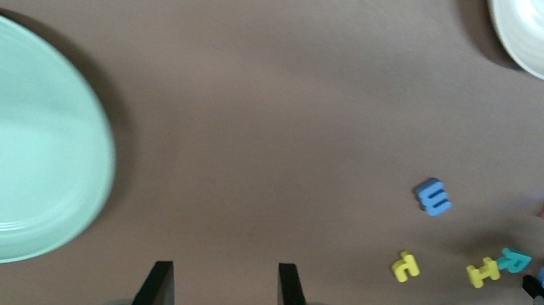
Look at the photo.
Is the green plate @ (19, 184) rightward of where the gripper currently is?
No.

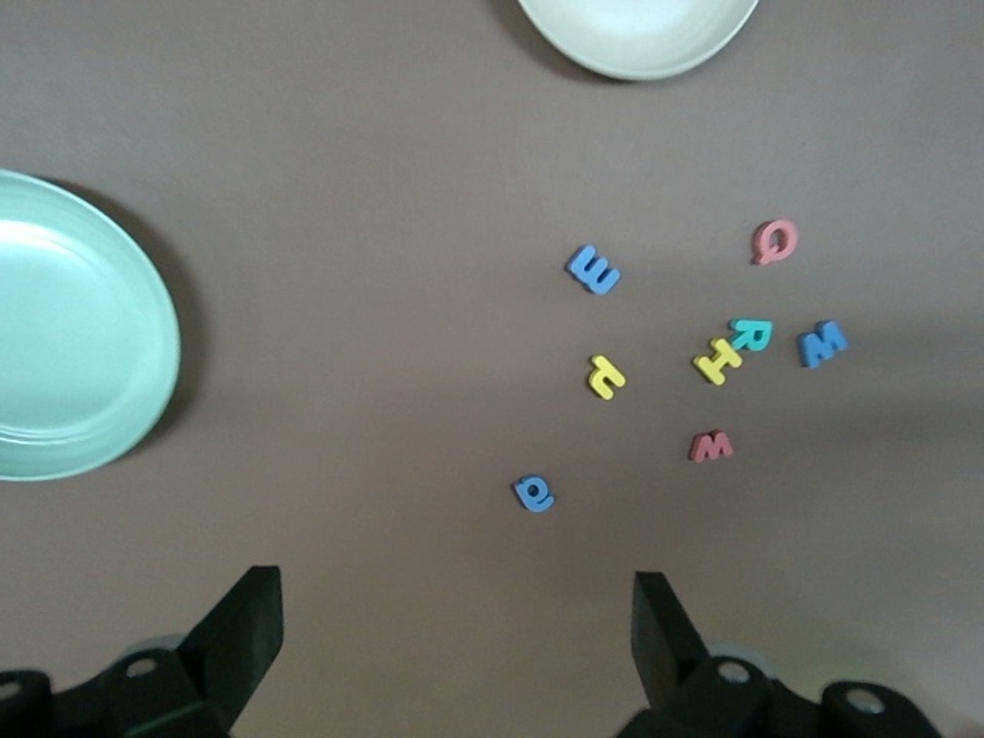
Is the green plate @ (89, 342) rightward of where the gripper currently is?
No.

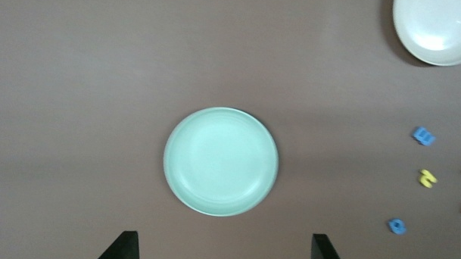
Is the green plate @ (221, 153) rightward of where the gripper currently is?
No.

